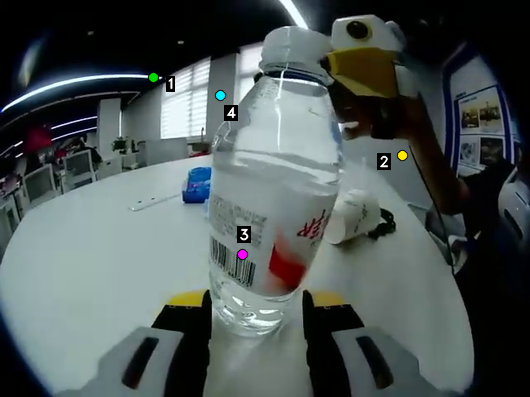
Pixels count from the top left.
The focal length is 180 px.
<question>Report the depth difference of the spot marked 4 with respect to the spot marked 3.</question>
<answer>2.51 metres</answer>
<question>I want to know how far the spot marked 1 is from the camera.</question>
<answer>2.70 metres</answer>
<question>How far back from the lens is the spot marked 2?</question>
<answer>1.57 metres</answer>
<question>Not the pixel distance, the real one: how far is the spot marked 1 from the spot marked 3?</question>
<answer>4.93 metres</answer>
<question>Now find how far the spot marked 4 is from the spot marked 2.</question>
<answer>3.01 metres</answer>
